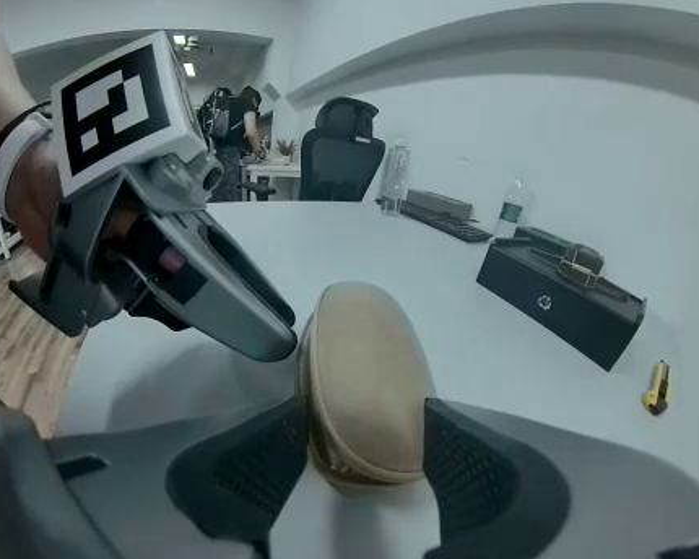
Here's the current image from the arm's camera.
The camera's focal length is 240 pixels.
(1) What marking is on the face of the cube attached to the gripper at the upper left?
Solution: It has a black and white square pattern, like a fiducial marker.
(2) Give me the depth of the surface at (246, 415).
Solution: 7.3 cm
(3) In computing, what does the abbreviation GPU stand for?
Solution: Graphics processing unit
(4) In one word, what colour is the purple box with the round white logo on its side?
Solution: Black
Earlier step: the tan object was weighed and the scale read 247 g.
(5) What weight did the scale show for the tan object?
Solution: The scale showed 247 g.
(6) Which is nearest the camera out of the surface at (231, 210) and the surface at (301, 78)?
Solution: The surface at (231, 210)
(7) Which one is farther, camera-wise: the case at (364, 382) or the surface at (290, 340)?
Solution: The surface at (290, 340)
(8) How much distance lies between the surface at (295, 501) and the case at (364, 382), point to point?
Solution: 8.7 cm
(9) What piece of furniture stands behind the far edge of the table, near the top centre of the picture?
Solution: A black office chair
